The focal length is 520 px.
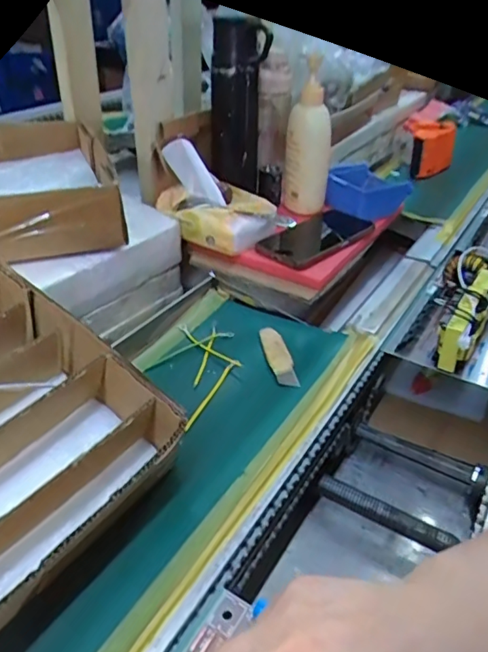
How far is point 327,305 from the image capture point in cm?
83.0

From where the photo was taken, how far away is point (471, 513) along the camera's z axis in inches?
19.64

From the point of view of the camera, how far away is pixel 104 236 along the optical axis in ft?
1.854

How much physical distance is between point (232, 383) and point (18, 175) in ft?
1.346

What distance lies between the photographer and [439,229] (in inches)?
29.76

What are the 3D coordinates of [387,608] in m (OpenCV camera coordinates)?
(0.060, 0.117, 0.217)

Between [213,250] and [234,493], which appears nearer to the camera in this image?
[234,493]

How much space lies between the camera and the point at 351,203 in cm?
73.6

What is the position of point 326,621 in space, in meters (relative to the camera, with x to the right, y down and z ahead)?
(0.033, 0.119, 0.211)

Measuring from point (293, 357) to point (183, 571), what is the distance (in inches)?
9.35

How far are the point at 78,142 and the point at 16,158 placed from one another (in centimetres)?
8.5

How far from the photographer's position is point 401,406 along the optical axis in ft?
2.071

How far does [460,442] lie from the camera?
1.997 feet

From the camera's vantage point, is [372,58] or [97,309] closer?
[97,309]

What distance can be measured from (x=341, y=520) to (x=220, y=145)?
1.700 feet

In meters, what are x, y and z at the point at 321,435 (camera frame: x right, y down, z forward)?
(0.066, 0.093, 0.442)

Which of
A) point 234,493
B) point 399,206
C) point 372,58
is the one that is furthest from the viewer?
point 372,58

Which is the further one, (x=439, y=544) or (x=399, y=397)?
(x=399, y=397)

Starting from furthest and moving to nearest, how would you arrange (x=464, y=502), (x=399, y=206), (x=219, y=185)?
(x=399, y=206) → (x=219, y=185) → (x=464, y=502)

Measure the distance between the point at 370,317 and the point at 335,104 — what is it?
2.144 feet

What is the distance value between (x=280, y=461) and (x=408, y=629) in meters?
0.192

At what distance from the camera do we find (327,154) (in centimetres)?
69.6

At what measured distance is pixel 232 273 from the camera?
64.9cm
